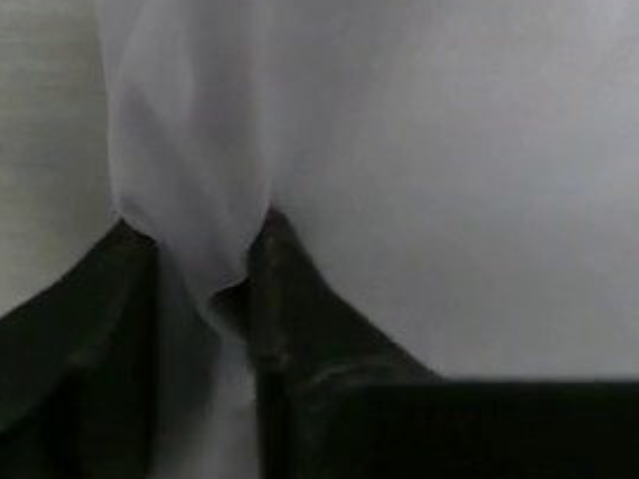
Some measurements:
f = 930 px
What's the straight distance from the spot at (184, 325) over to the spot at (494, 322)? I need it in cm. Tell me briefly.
Roughly 5.5 cm in a straight line.
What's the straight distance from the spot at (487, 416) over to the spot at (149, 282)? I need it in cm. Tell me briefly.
Roughly 8.7 cm in a straight line.
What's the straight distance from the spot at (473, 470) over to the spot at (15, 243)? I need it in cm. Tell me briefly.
Roughly 12.0 cm in a straight line.
